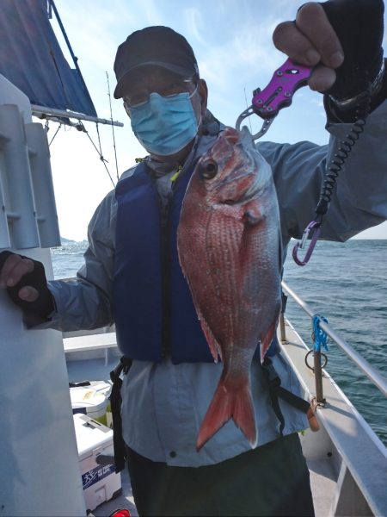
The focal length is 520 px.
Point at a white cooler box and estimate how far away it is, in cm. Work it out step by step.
Location: (89, 465)
Edges: (86, 414), (102, 501)
Size in pixels = √((102 - 86)² + (501 - 414)²) = 88 px
True size ≈ 28.6 cm
Distance from the camera = focal length · true size / size in pixels = 520 · 28.6 / 88 = 169.0 cm
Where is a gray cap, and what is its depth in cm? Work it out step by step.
Location: (154, 54)
Edges: (114, 61), (191, 47)
Size in pixels = √((191 - 114)² + (61 - 47)²) = 78 px
True size ≈ 17.3 cm
Distance from the camera = focal length · true size / size in pixels = 520 · 17.3 / 78 = 115.3 cm
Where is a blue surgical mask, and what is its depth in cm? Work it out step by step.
Location: (164, 122)
Edges: (134, 133), (194, 113)
Size in pixels = √((194 - 134)² + (133 - 113)²) = 63 px
True size ≈ 14.2 cm
Distance from the camera = focal length · true size / size in pixels = 520 · 14.2 / 63 = 117.2 cm
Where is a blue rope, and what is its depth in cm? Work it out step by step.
Location: (319, 334)
Edges: (317, 314), (320, 350)
Size in pixels = √((320 - 317)² + (350 - 314)²) = 36 px
True size ≈ 12.0 cm
Distance from the camera = focal length · true size / size in pixels = 520 · 12.0 / 36 = 173.3 cm
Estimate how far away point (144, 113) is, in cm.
115.4
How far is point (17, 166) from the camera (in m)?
1.111
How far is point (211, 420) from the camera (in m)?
0.863
